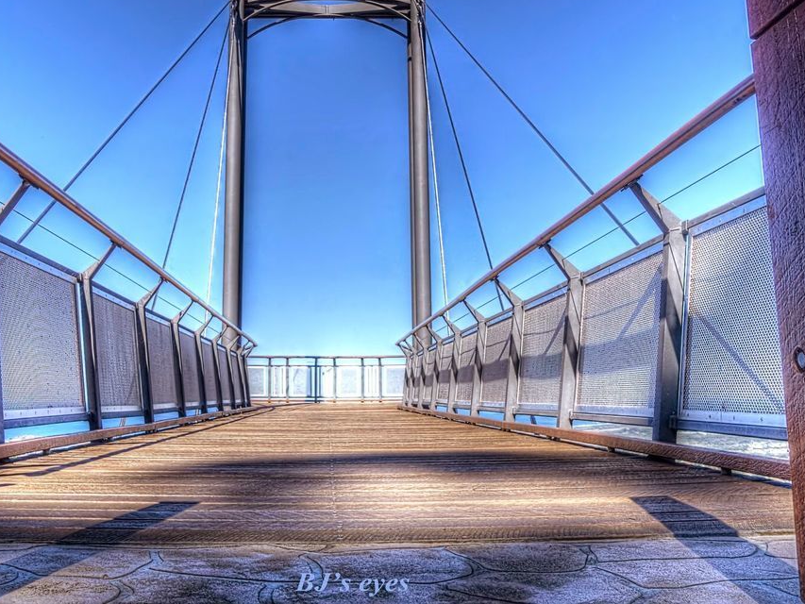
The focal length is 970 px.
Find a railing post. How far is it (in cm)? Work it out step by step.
Position in the image: (667, 313)
Edges: (653, 194), (670, 441)
Size in pixels = √((670 − 653)² + (441 − 194)²) = 248 px
True size ≈ 111.7 cm
Depth = focal length × true size ÷ size in pixels = 970 × 111.7 ÷ 248 = 436.9 cm
